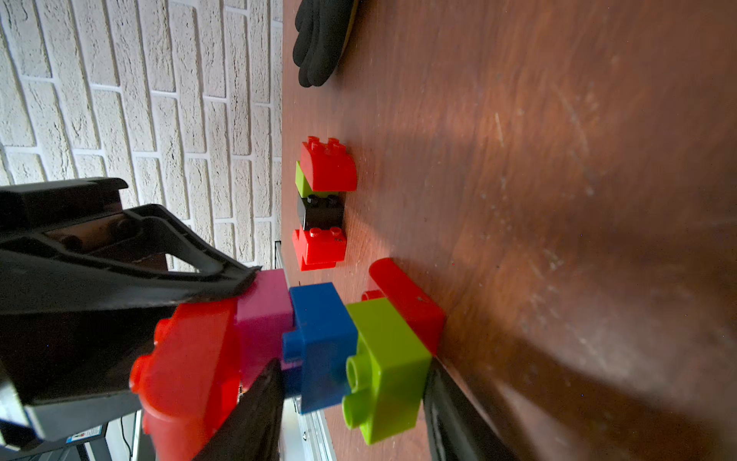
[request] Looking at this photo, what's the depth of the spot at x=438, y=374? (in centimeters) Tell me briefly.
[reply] Looking through the camera, the spot at x=438, y=374 is about 8.2 centimeters away.
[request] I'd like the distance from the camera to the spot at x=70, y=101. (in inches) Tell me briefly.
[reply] The z-distance from the camera to the spot at x=70, y=101 is 18.5 inches.
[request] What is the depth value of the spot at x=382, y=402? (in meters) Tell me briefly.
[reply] The spot at x=382, y=402 sits 0.081 meters from the camera.
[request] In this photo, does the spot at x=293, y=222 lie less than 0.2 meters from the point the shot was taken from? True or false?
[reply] false
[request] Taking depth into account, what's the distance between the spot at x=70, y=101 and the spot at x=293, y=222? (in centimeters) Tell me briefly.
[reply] The spot at x=70, y=101 and the spot at x=293, y=222 sit about 46.5 centimeters from each other.
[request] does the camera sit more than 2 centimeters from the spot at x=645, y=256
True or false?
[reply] true
